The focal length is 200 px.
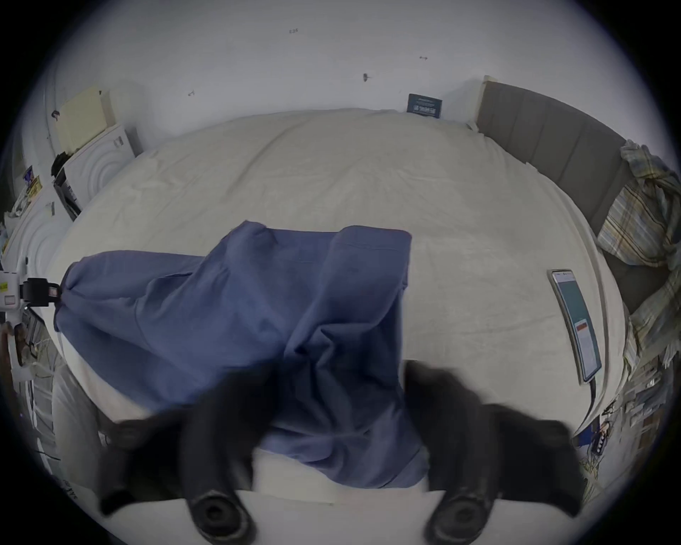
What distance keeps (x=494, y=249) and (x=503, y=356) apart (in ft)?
0.428

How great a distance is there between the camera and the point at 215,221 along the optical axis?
0.231 meters

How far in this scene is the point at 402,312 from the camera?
154mm

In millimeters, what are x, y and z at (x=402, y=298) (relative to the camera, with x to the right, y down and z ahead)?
(52, 21, 163)

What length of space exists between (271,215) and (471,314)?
243mm

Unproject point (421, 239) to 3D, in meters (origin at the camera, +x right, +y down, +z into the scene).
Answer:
(0.088, -0.036, 0.206)

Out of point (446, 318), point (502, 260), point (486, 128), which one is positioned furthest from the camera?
point (486, 128)

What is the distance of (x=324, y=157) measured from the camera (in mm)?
325

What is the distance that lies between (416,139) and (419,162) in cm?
16.2

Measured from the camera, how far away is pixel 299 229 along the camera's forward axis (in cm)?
22.0

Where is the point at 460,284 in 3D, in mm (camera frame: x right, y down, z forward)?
(116, 11, 173)

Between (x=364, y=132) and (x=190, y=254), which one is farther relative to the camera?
(x=364, y=132)

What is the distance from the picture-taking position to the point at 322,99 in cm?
75.2

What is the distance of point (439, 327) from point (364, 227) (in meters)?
0.121

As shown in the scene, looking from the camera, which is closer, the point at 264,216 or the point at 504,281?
the point at 504,281

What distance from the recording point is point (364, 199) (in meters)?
0.245

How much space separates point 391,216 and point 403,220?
0.015 meters

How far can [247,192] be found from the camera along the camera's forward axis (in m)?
0.267

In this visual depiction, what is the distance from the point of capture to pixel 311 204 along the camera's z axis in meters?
0.241

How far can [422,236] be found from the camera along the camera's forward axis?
0.208 m

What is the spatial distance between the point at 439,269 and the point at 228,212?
268 millimetres

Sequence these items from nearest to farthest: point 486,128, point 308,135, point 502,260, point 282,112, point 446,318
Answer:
1. point 446,318
2. point 502,260
3. point 308,135
4. point 486,128
5. point 282,112

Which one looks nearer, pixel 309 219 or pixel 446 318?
pixel 446 318
